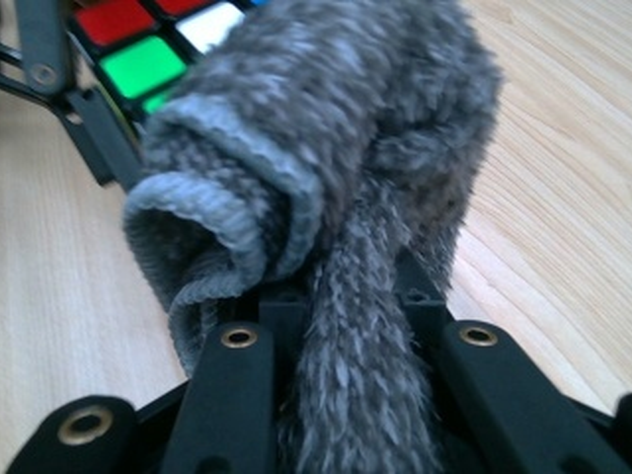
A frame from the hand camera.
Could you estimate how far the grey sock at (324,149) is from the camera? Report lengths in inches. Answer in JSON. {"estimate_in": 3.0}
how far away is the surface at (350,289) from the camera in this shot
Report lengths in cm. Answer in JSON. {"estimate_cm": 7.6}
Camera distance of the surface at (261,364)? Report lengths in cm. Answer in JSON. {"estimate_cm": 6.3}
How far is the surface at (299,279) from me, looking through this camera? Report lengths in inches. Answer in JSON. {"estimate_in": 3.3}
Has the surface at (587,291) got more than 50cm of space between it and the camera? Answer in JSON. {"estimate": false}
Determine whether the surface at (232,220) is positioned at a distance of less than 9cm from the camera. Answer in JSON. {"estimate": true}
